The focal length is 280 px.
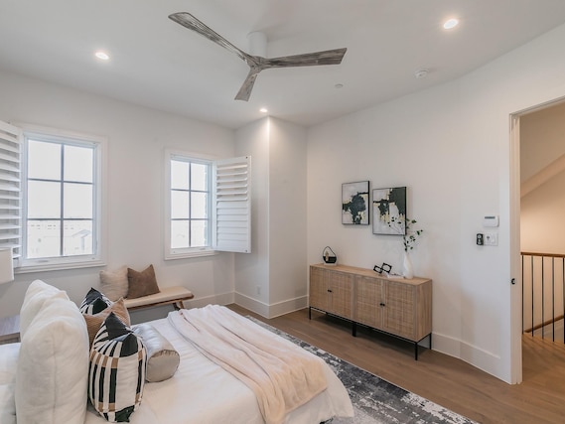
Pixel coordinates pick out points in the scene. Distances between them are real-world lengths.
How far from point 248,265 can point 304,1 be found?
11.2 feet

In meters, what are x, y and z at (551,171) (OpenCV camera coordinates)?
(3.70, -0.56, 3.65)

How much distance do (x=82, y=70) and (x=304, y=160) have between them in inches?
115

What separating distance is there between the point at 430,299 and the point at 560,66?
2332 mm

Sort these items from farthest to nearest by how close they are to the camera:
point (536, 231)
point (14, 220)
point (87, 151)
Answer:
point (536, 231)
point (87, 151)
point (14, 220)

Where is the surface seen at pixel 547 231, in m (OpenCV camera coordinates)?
(4.14, 0.31, 4.14)

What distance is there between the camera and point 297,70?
2.77 meters

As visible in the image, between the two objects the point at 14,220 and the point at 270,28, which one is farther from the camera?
the point at 14,220

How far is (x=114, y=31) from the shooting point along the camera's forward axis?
88.7 inches

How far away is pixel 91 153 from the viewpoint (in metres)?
3.52

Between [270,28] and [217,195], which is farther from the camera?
[217,195]

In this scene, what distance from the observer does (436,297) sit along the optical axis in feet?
9.73

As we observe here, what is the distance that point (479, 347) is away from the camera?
8.42 ft

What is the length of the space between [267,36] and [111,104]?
7.88 feet

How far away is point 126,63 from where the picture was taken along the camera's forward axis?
2713mm

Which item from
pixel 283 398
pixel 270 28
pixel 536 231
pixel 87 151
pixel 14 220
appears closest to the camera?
pixel 283 398

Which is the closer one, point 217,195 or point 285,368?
point 285,368

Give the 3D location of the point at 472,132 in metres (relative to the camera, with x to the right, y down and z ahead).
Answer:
(1.88, -0.78, 2.65)

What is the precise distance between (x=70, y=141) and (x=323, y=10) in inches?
124

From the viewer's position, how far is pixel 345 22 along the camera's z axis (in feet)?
6.81

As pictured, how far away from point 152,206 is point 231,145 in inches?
63.0

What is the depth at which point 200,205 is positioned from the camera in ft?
14.7

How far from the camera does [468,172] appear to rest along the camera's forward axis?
2.69 metres
